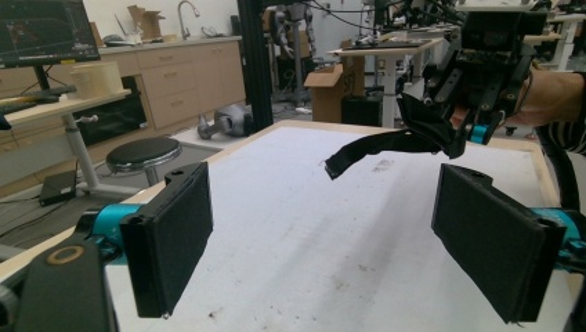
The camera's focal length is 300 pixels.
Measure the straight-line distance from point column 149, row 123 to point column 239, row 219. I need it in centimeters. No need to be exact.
276cm
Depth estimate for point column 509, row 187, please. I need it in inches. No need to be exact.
16in
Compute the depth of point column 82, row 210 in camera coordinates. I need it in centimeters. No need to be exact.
173cm
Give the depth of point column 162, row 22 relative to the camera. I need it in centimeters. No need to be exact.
315cm
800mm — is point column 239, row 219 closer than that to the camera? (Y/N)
Y
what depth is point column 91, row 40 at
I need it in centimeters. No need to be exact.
165cm
